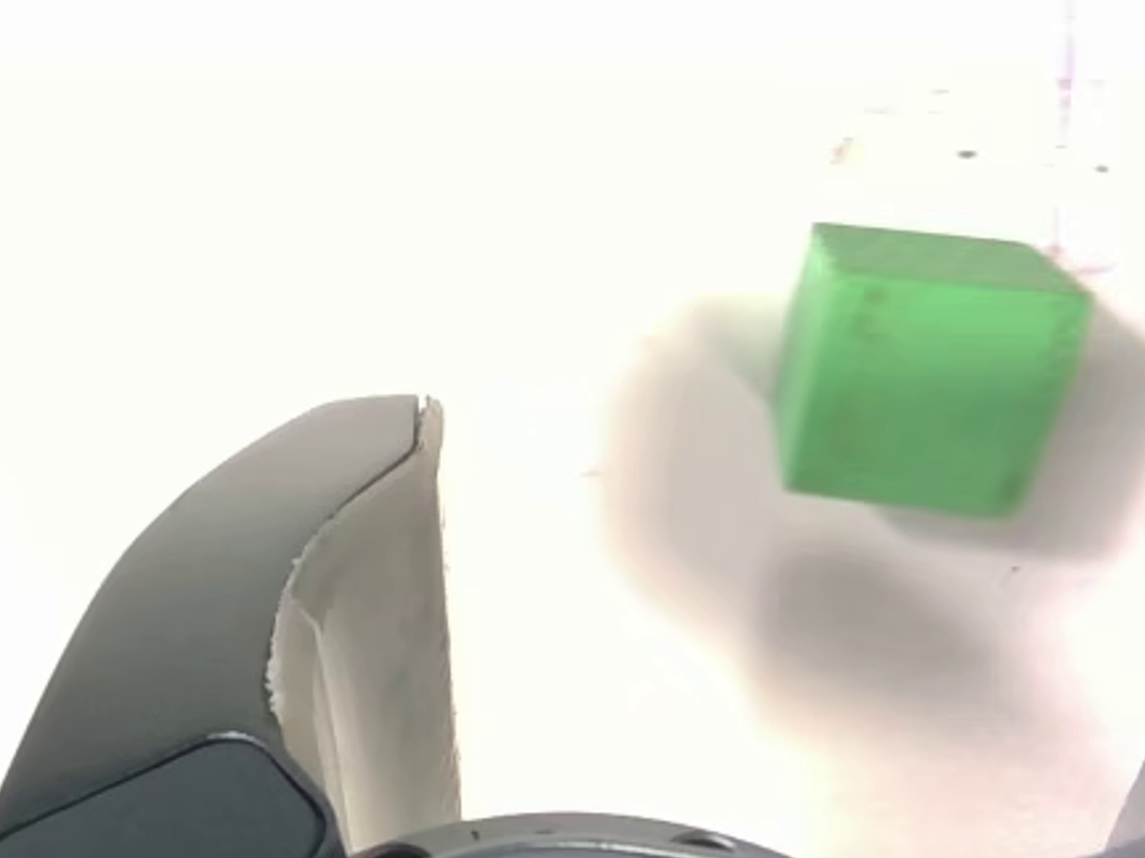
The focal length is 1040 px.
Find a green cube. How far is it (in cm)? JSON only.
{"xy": [931, 345], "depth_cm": 16.7}
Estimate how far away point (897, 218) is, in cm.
19.6
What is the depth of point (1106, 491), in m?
0.21
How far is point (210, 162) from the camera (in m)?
0.22
